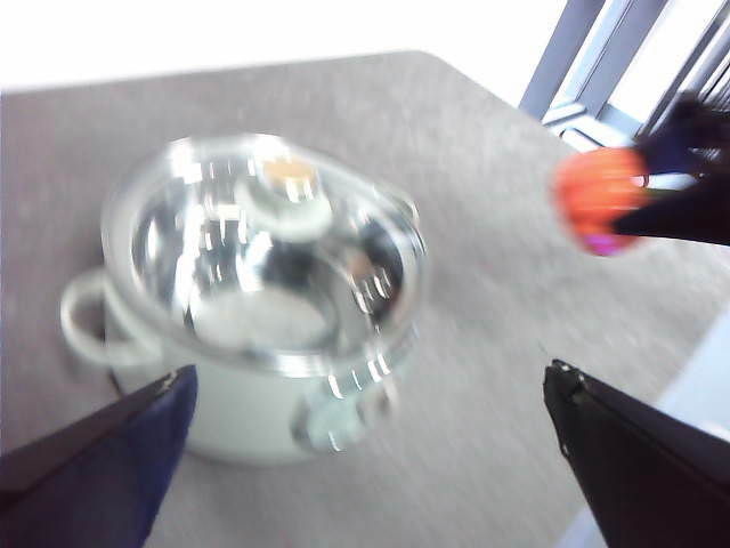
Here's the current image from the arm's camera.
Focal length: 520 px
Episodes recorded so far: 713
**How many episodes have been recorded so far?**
713 episodes

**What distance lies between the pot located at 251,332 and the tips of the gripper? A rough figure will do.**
373 millimetres

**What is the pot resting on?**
The pot is resting on a flat greyish-brown surface.

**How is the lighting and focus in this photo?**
Bright, overexposed in places, and rather blurry.

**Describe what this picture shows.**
A pale pot with a clear lid sits on a greyish-brown surface between dark gripper fingers, with a blurry orange object near something dark on the right.

